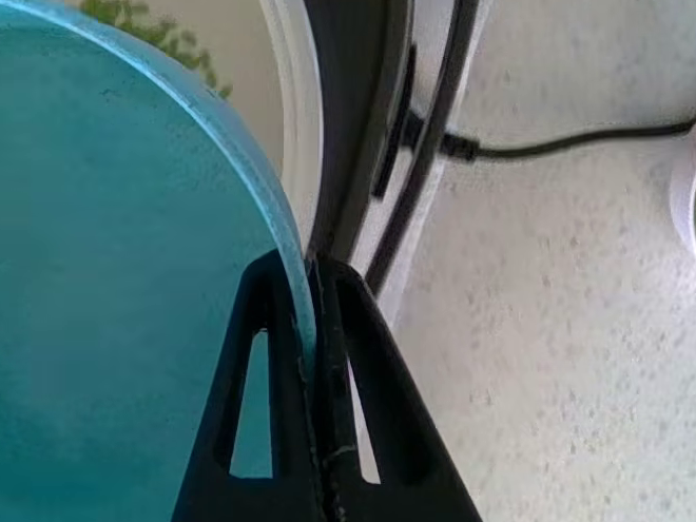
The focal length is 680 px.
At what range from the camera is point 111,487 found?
14.3 cm

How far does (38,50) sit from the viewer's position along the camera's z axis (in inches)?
4.96

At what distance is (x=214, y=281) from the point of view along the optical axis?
146 millimetres

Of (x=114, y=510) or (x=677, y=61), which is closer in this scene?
(x=114, y=510)

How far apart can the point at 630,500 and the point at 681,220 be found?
148 millimetres

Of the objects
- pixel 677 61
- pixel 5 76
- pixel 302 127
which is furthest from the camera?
pixel 677 61

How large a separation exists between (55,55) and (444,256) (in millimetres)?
271

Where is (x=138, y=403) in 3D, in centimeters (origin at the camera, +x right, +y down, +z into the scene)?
(-4.8, 3.3, 15.0)

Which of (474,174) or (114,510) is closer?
(114,510)

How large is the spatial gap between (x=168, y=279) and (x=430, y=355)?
9.88 inches

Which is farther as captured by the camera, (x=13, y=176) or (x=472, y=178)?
(x=472, y=178)

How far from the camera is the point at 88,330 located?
0.149 meters

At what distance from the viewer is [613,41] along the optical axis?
0.358 metres

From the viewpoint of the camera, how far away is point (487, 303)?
0.375m

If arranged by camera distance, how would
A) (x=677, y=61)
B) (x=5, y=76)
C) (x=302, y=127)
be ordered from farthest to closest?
1. (x=677, y=61)
2. (x=302, y=127)
3. (x=5, y=76)

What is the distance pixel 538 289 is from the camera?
0.373m

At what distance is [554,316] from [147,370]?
270mm

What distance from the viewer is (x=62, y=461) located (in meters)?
0.145

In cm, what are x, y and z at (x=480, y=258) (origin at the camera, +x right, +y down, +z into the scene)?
(6.7, -0.1, 37.3)

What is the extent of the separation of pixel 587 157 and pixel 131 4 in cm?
23.3

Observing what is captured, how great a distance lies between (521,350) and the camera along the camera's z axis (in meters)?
0.376

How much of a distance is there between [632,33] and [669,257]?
0.364 ft

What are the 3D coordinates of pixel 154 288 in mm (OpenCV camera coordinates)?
(-43, 6, 146)
